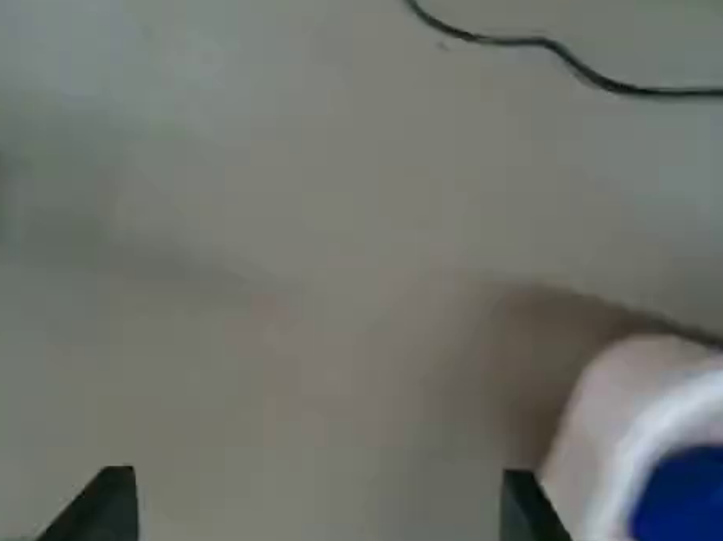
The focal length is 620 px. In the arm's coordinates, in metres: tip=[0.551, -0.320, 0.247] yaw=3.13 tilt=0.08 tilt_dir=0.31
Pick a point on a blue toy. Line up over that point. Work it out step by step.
Blue toy: pixel (712, 500)
Spot straight below the gripper: (379, 297)
Error right in the picture ≈ 0.209 m
Error up in the picture ≈ -0.124 m
Picture right, in the arm's axes = (cos(yaw), sin(yaw)) = (cos(3.13), sin(3.13)) = (-1.000, 0.012)
Picture up, in the arm's axes = (-sin(yaw), cos(yaw)) = (-0.012, -1.000)
Move = error right × picture right + error up × picture up = 0.209 × (-1.000, 0.012) + (-0.124) × (-0.012, -1.000) = (-0.208, 0.127) m
New position = tip + move = (0.551, -0.320) + (-0.208, 0.127) = (0.343, -0.193) m
Length of the move = √((-0.208)² + 0.127²) = 0.244 m
Lined up already (within 0.02 m)? 0.244 ≥ 0.02, so no
